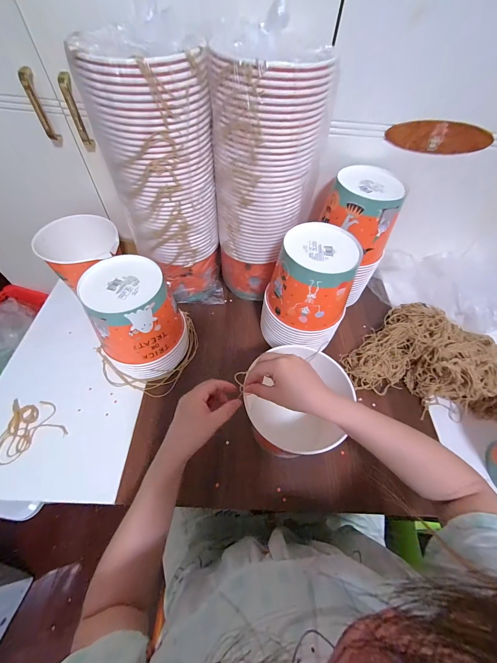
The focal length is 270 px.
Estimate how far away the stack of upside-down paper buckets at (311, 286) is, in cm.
52.5
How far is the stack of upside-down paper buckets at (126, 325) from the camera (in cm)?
49.7
